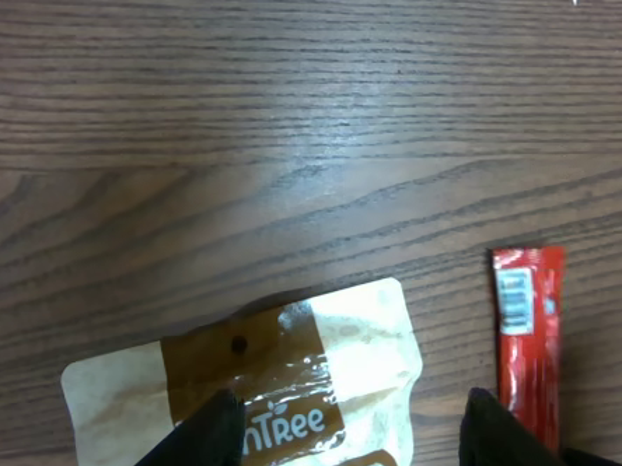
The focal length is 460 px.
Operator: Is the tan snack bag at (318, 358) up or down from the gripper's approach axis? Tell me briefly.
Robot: Move the gripper down.
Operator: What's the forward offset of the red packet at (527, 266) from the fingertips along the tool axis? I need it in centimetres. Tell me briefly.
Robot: The red packet: 12.8 centimetres.
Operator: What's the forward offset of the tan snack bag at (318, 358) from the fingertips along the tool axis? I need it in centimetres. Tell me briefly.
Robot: The tan snack bag: 9.0 centimetres.
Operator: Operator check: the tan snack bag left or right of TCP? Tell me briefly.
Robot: I'd say left.
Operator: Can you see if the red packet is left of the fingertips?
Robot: nope
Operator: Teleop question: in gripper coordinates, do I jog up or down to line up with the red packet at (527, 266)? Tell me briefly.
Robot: The gripper should go down.
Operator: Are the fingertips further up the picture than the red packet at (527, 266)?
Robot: Nope.
